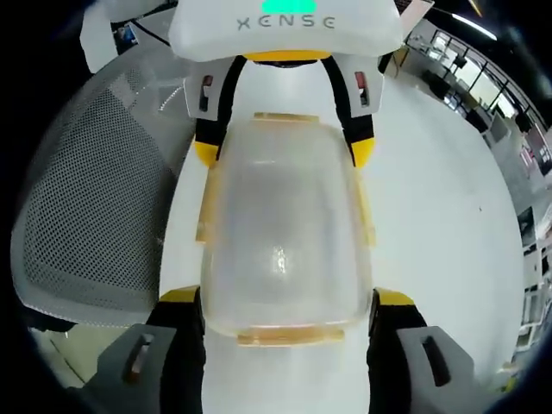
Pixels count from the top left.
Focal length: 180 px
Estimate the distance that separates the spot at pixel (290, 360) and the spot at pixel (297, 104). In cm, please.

Roughly 36 centimetres

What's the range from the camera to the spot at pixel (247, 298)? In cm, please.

Roughly 15 centimetres

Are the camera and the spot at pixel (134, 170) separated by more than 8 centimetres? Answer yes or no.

Yes

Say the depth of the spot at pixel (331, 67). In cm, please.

Roughly 8 centimetres

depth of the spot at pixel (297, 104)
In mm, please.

Roughly 277 millimetres

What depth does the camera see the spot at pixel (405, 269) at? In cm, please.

Roughly 18 centimetres

